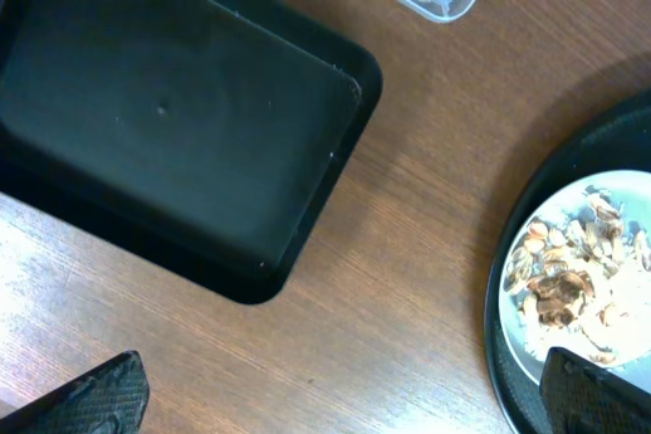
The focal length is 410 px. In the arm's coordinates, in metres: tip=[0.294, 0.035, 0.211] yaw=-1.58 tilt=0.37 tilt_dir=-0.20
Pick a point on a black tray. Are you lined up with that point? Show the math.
Black tray: at (161, 117)
Spot straight below the gripper: (326, 245)
Gap right in the image ≈ -0.119 m
Gap up in the image ≈ 0.094 m
Image right, in the arm's axes = (cos(yaw), sin(yaw)) = (cos(-1.58), sin(-1.58)) = (-0.009, -1.000)
Image up, in the arm's axes = (-sin(yaw), cos(yaw)) = (1.000, -0.009)
Move = gap right * image right + gap up * image up = -0.119 * (-0.009, -1.000) + 0.094 * (1.000, -0.009) = (0.095, 0.118) m
Target = tip + move = (0.294, 0.035) + (0.095, 0.118) = (0.389, 0.153) m
Length of the move = sqrt(0.095^2 + 0.118^2) = 0.151 m
Lined up (within 0.02 m)? 0.151 >= 0.02, so no
